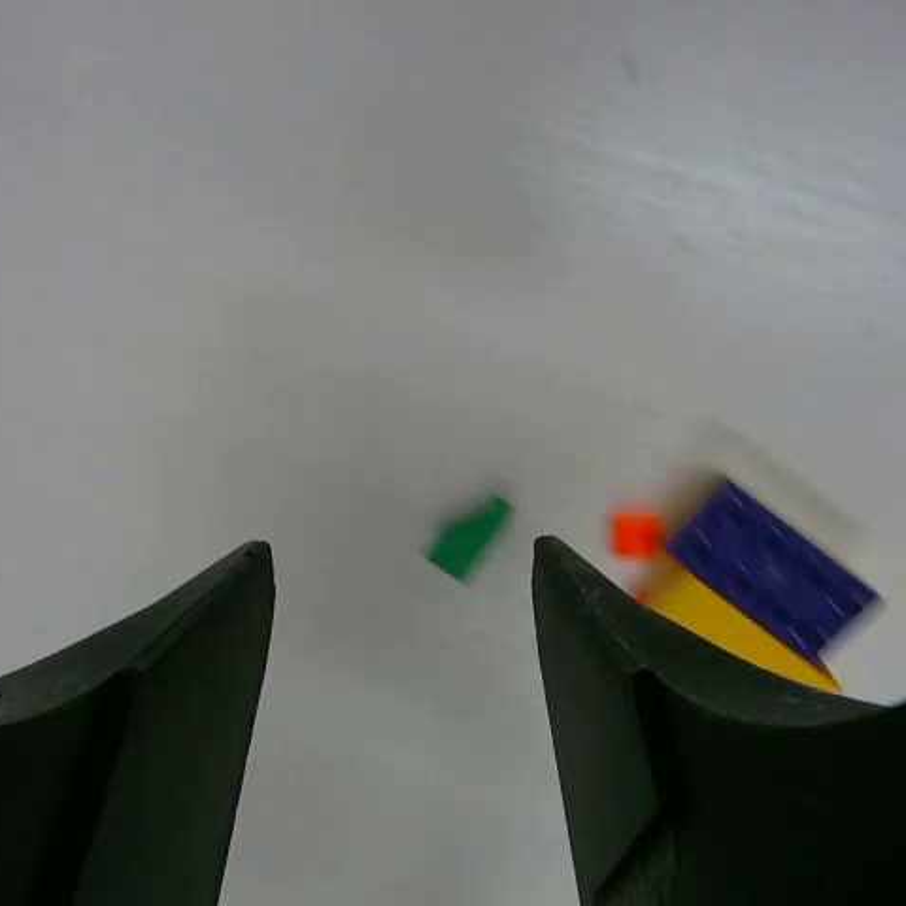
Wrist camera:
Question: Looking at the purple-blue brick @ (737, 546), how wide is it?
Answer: The span of the purple-blue brick @ (737, 546) from edge to edge is 3.1 centimeters.

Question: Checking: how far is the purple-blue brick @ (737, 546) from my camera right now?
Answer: From the viewpoint of this photo, the purple-blue brick @ (737, 546) is 24.3 centimeters away.

